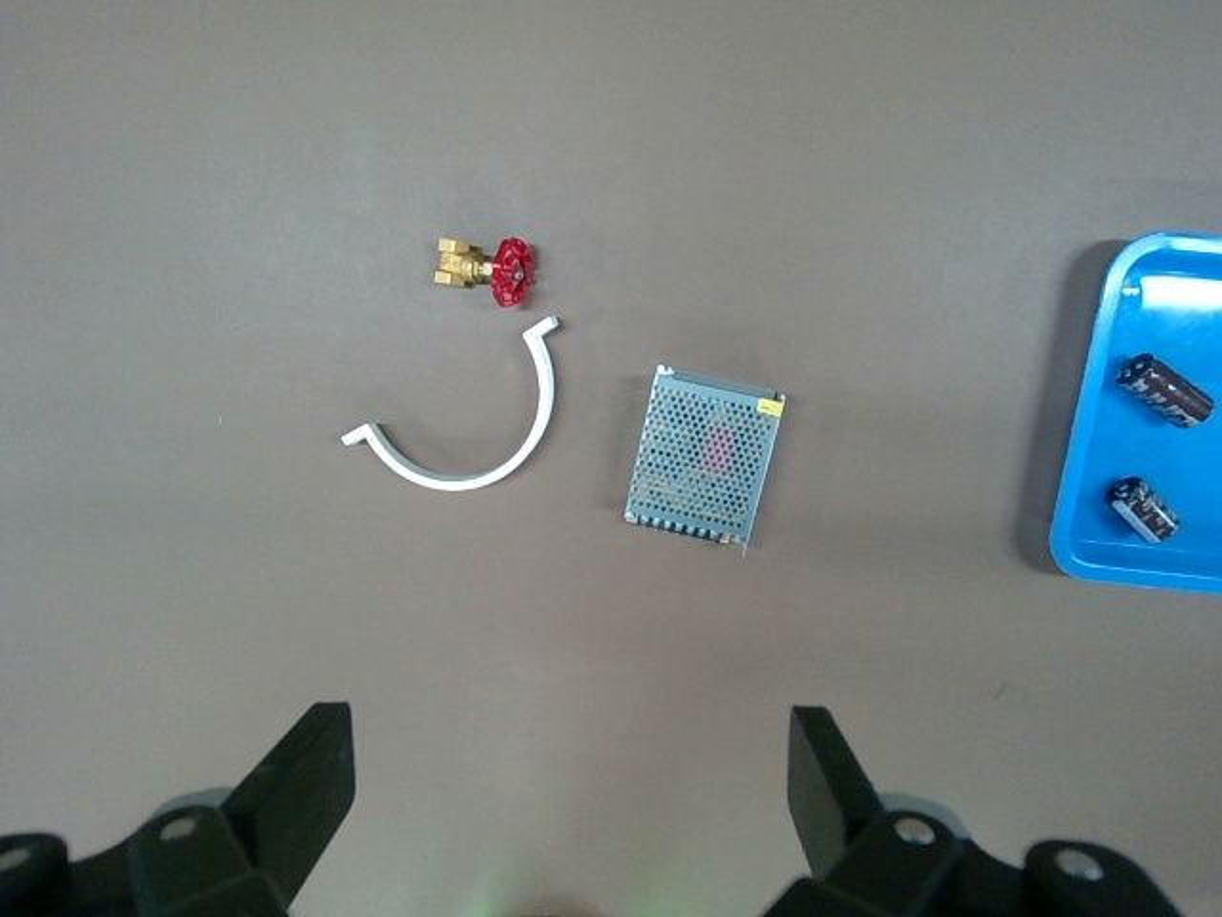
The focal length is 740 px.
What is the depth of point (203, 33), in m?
0.566
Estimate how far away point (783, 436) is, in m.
0.599
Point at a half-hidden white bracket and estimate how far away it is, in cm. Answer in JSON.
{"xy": [371, 434], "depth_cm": 59.5}
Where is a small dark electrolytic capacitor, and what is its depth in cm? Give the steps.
Pixel: (1135, 501)
Edge pixels: (1116, 482), (1170, 536)
Size in the image = sqrt((1170 - 1116)^2 + (536 - 482)^2) = 76 px
True size: about 5.6 cm
Distance from the camera = focal length * true size / size in the image = 740 * 5.6 / 76 = 54.5 cm
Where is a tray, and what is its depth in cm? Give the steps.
Pixel: (1159, 304)
Edge pixels: (1136, 241), (1136, 583)
Size in the image = 583 - 241 = 342 px
True size: about 26.0 cm
Distance from the camera = focal length * true size / size in the image = 740 * 26.0 / 342 = 56.3 cm
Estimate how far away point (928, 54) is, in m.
0.538
